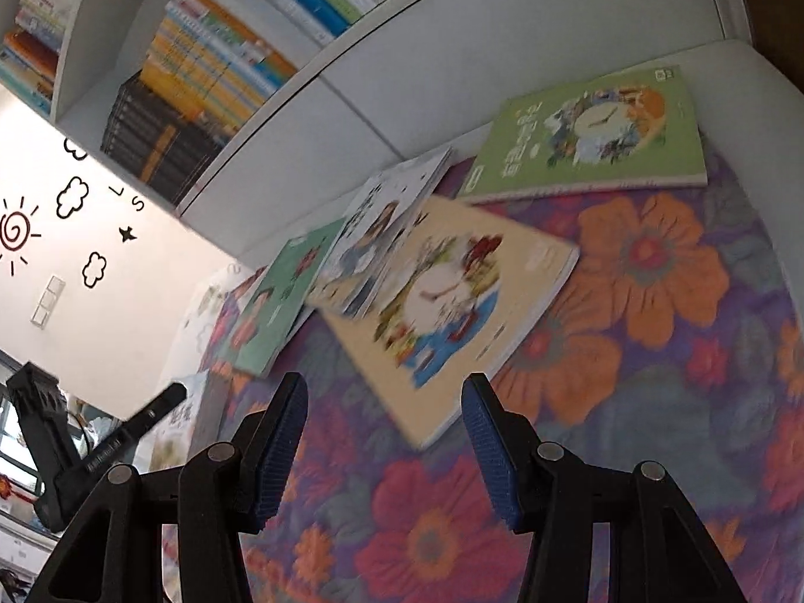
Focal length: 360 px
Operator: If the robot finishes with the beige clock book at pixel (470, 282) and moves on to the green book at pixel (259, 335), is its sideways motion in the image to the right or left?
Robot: left
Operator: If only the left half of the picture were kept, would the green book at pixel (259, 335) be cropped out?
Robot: no
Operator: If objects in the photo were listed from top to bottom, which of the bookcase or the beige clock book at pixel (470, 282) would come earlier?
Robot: the bookcase
